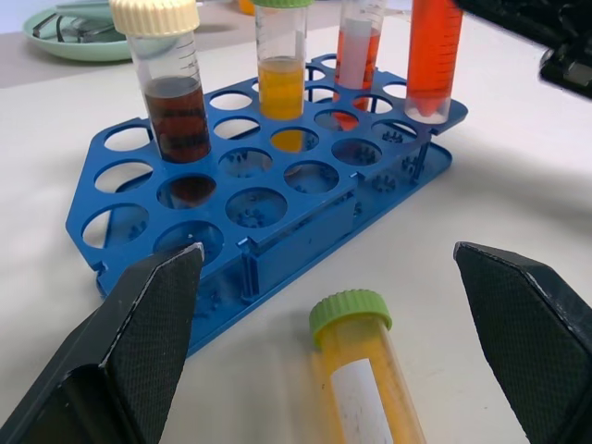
Find the depth of the paler red tube @ (355, 56). Give it in centimetres. Leave out the unit.
Answer:
25
I'd like the distance from the camera to pixel (377, 137). Give it in centimetres. Leave out the unit.
Answer:
22
quick q: pixel (297, 32) under 42 centimetres from the cam?
Answer:
Yep.
How far apart, point to point, are the paler red tube @ (355, 56) and pixel (515, 347) in centimetres? Leave out the unit.
Answer:
23
